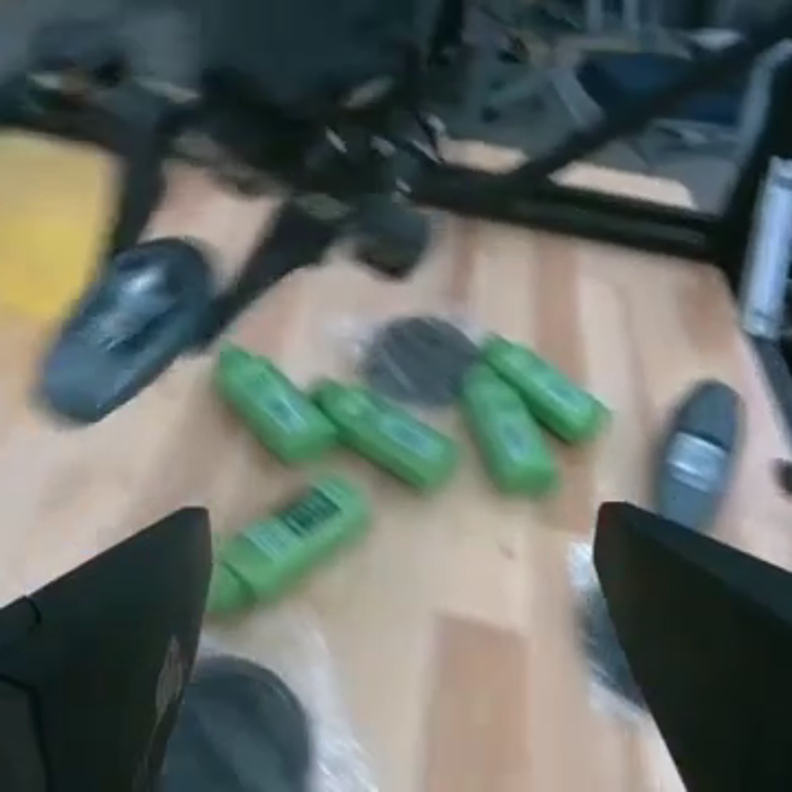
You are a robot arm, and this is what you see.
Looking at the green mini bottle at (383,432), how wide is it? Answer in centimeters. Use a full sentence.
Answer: The green mini bottle at (383,432) has a width of 3.5 cm.
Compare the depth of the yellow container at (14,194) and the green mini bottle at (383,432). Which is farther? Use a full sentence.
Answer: When the yellow container at (14,194) and the green mini bottle at (383,432) are compared by camera distance, the farther is the yellow container.
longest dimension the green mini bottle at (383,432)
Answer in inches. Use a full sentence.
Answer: The overall length of the green mini bottle at (383,432) works out to 4.0 in.
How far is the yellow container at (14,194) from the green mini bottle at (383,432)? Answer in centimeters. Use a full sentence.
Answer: Taking depth into account, the yellow container at (14,194) and the green mini bottle at (383,432) are 37.9 cm apart.
